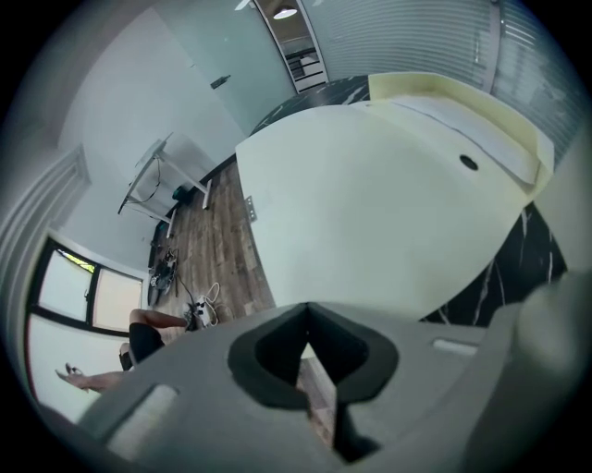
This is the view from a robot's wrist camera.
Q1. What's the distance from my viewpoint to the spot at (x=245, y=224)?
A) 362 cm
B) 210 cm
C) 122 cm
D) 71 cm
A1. C) 122 cm

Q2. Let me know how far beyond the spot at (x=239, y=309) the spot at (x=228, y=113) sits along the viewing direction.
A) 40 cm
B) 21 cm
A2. A) 40 cm

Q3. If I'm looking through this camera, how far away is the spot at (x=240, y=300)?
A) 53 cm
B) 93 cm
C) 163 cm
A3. B) 93 cm

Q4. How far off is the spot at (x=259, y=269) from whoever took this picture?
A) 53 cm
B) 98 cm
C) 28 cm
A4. B) 98 cm

